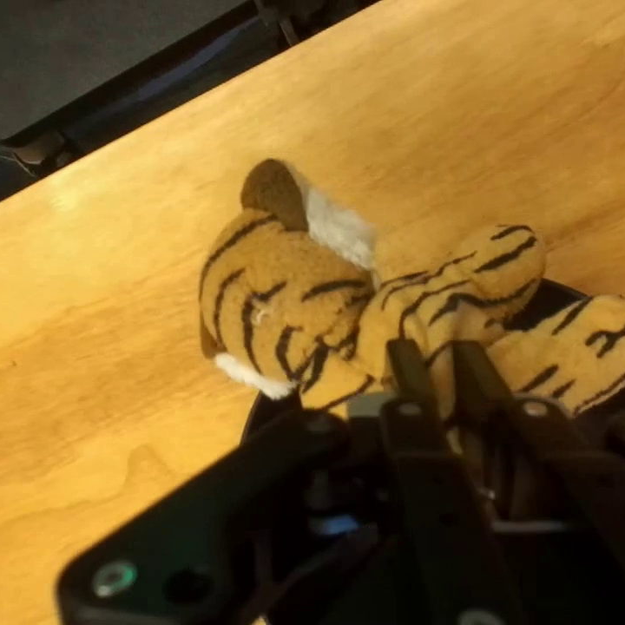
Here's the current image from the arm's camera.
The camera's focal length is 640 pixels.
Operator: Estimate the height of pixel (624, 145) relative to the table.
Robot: 0.0 cm
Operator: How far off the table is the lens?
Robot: 30.2 cm
